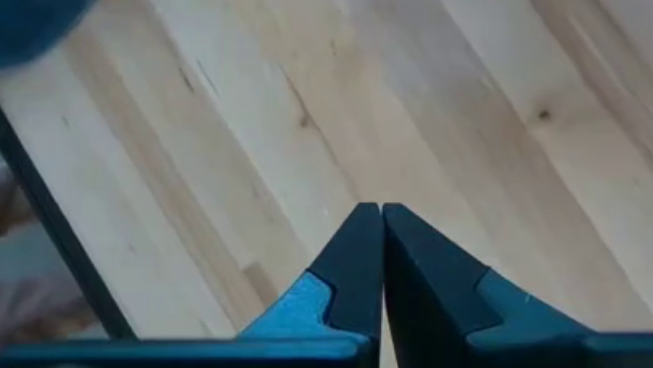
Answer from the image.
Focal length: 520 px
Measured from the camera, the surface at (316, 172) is 28.6 centimetres away.
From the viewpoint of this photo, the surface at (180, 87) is 30.5 centimetres away.
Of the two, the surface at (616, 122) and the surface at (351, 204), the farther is the surface at (351, 204).
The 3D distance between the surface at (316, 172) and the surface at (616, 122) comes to 14.9 centimetres.
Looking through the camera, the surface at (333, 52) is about 26.9 centimetres away.
